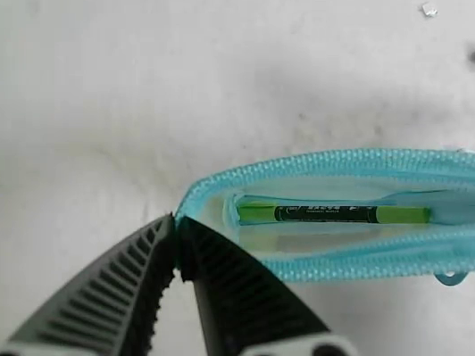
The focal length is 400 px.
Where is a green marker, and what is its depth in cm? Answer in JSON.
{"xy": [254, 212], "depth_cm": 18.7}
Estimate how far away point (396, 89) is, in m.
0.28
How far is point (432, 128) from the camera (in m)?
0.28
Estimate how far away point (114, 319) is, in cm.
8.4
